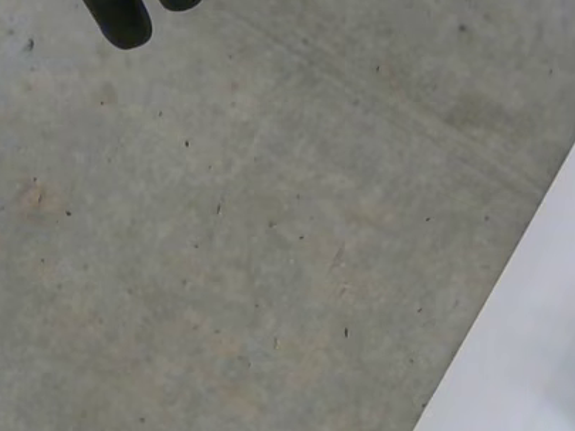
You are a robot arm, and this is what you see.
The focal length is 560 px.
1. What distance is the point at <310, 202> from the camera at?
20.6 inches.
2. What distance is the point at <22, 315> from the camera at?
20.9 inches.
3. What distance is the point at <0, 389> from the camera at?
21.0 inches.
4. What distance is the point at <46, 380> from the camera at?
21.0 inches.
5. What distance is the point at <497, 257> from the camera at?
20.5 inches.
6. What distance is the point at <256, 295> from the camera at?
20.7 inches.
